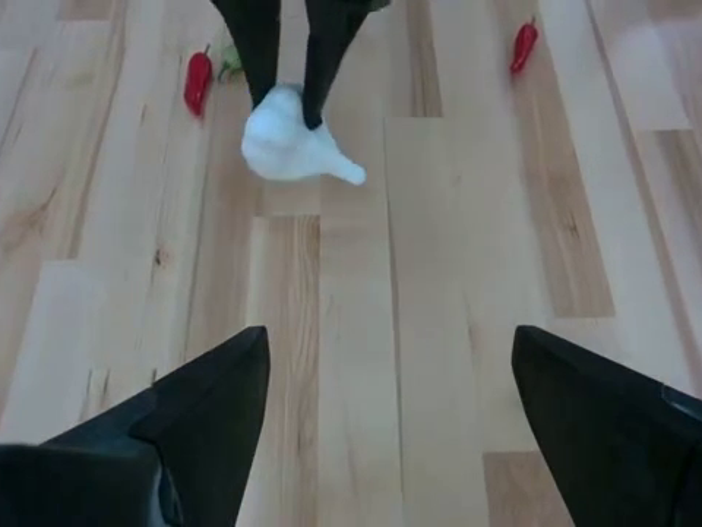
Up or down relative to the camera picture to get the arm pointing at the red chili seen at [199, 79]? up
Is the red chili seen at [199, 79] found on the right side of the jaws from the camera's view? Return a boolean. false
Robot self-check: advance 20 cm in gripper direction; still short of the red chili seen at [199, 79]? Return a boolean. true
